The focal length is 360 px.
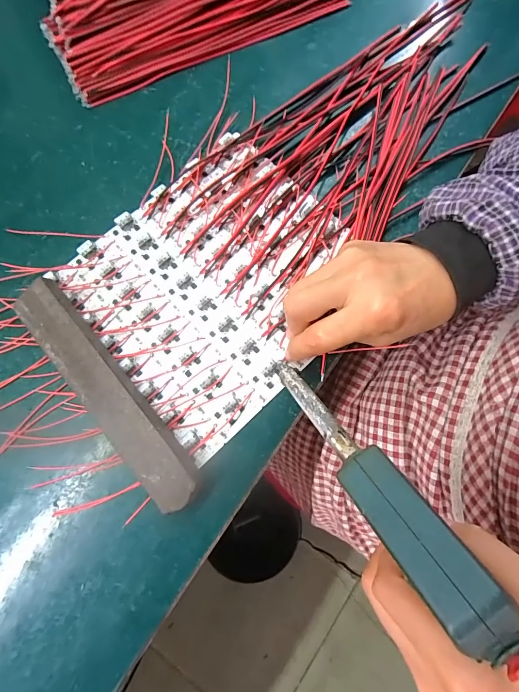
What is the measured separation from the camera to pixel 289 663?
0.843 m

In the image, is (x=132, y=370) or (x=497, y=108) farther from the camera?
(x=497, y=108)

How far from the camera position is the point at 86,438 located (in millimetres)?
272

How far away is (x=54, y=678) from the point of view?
237mm

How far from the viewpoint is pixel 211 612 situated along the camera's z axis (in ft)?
2.784

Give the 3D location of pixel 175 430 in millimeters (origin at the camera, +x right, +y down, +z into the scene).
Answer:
(-63, 63, 273)

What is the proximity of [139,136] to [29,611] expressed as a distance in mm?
399

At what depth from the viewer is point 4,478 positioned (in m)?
0.268

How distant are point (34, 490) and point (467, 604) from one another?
0.276 meters

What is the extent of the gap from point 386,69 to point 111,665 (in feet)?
1.780

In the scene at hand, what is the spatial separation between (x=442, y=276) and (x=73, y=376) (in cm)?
26.6

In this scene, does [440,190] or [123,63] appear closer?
[440,190]

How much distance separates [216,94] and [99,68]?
0.120m

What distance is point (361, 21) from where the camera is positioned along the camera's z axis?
380mm

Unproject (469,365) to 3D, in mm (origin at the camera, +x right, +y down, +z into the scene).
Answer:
(177, 16, 305)

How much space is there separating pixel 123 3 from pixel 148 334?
339mm

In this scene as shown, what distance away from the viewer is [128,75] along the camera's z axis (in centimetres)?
36.5

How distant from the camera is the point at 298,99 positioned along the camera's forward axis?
13.62 inches

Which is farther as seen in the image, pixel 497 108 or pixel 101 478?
pixel 497 108

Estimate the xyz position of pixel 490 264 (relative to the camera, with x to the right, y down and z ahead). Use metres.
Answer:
(0.150, -0.053, 0.236)

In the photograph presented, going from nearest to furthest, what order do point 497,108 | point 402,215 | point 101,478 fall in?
1. point 101,478
2. point 402,215
3. point 497,108

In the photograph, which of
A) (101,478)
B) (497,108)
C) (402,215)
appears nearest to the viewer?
(101,478)

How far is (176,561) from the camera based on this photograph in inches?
9.97
